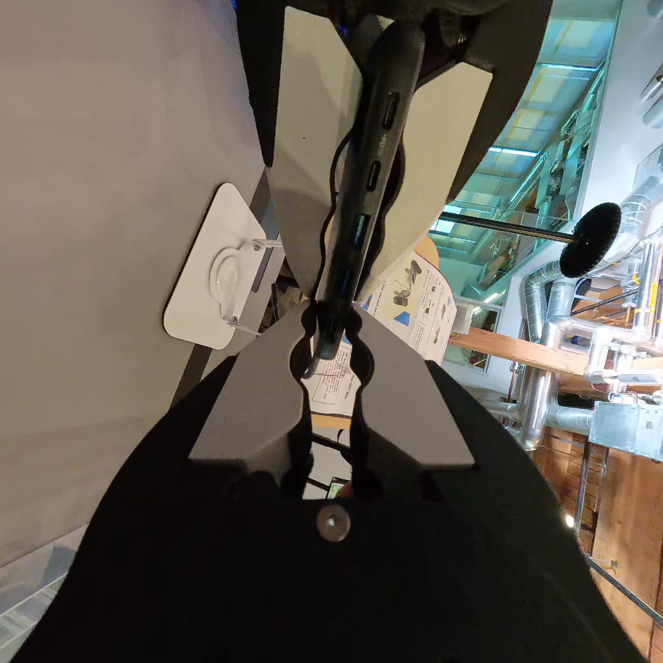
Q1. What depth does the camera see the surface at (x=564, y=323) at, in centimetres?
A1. About 267.8 centimetres.

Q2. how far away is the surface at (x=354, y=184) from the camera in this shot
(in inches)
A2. About 3.8 inches.

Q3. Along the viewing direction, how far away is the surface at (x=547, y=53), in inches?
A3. About 158.2 inches.

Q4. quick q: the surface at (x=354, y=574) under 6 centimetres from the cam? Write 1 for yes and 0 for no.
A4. 1

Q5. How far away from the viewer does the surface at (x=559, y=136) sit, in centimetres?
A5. About 442.4 centimetres.

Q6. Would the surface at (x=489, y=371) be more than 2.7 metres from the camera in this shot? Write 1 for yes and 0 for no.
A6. 1

